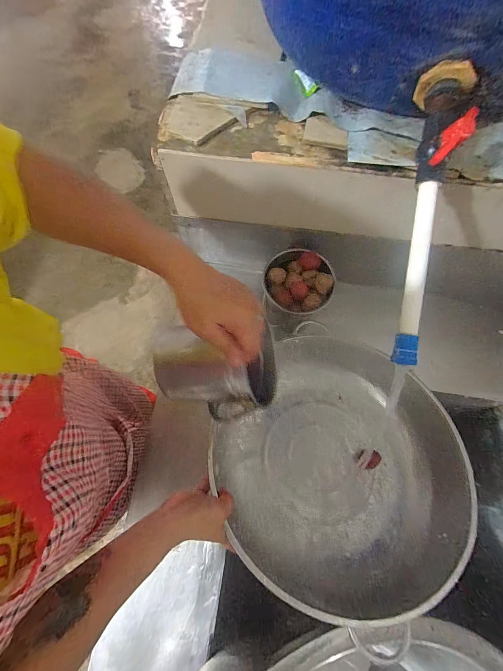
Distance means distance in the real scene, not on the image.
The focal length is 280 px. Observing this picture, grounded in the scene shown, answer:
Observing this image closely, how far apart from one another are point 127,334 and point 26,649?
141.2cm

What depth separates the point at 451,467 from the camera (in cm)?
46.1

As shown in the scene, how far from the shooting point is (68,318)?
5.018 ft

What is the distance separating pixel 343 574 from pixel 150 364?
1.293m

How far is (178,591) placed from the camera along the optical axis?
0.483 m

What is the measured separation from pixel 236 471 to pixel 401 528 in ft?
0.916

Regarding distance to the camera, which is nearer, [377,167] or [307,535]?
[377,167]

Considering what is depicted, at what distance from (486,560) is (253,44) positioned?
3.420ft

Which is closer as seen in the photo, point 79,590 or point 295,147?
point 79,590

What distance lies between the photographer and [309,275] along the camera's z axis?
1.747 feet

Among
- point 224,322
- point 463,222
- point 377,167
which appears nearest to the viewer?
point 224,322

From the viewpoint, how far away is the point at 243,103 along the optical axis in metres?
0.423

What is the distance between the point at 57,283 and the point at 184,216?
139.6 centimetres

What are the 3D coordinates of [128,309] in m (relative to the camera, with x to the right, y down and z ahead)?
(-0.684, -0.144, 1.577)

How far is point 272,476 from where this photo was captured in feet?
1.728

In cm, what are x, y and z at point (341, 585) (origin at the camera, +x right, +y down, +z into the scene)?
(12.9, 36.0, 40.9)

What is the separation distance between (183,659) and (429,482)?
19.20 inches

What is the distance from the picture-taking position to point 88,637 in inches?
10.96

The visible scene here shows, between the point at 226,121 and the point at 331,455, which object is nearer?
the point at 226,121

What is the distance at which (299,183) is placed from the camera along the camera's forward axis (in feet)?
1.426

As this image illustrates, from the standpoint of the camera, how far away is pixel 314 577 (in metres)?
0.417

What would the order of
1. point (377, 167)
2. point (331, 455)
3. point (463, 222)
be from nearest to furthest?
1. point (377, 167)
2. point (463, 222)
3. point (331, 455)

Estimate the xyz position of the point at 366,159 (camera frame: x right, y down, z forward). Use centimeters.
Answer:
(15.6, -24.0, 38.6)
